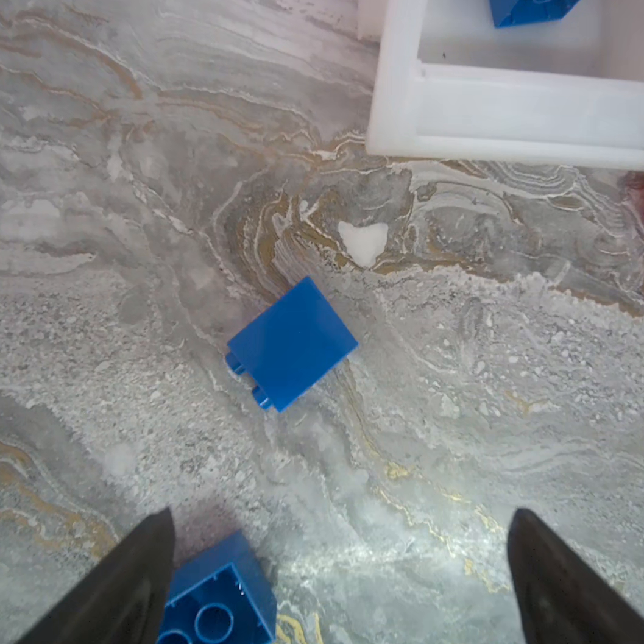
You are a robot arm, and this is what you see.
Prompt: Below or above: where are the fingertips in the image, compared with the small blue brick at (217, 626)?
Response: above

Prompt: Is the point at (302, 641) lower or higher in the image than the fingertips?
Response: lower

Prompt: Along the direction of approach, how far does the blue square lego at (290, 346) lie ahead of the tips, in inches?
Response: 2.7 inches

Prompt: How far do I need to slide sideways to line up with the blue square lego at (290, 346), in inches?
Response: left: 0.7 inches

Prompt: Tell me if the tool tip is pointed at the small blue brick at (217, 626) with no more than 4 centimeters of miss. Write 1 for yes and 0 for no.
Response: 0

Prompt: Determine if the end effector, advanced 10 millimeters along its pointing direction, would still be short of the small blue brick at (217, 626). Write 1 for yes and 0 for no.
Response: 1

